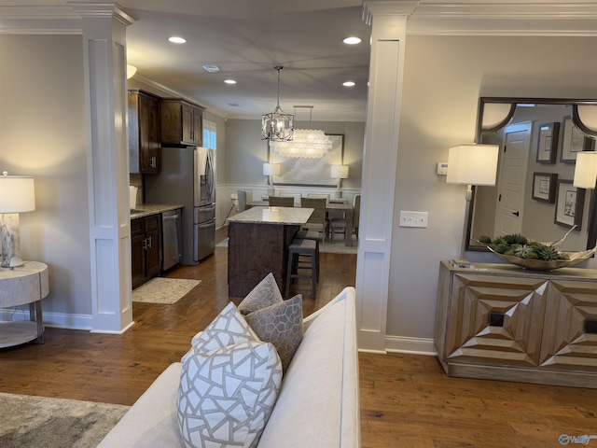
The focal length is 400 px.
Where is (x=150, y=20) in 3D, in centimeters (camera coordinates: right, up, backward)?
(-123, 169, -332)

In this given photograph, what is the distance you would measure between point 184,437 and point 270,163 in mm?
8179

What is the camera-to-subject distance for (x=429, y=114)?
301cm

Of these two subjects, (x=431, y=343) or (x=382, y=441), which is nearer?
(x=382, y=441)

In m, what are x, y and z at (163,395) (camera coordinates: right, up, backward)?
(-0.57, -0.72, -1.68)

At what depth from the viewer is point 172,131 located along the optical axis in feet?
18.1

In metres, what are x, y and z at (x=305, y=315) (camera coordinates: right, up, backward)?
(0.07, -0.91, -4.01)

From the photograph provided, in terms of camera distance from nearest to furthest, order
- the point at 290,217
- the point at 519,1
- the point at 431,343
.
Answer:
the point at 519,1 → the point at 431,343 → the point at 290,217

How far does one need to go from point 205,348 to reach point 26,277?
232 cm

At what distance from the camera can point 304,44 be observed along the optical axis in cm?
386

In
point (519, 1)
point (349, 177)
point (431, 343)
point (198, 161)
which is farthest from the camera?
point (349, 177)

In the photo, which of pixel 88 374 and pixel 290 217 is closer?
pixel 88 374

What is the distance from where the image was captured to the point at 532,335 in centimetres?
274

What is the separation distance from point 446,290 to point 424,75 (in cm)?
159

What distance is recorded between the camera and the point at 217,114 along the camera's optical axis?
352 inches

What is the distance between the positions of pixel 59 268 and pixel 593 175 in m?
4.29

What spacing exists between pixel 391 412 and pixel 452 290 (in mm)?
921

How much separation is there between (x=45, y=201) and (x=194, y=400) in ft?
9.48

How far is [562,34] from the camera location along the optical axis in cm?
286

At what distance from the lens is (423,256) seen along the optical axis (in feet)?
10.3

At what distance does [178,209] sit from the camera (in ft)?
18.2

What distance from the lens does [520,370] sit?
2.80 metres
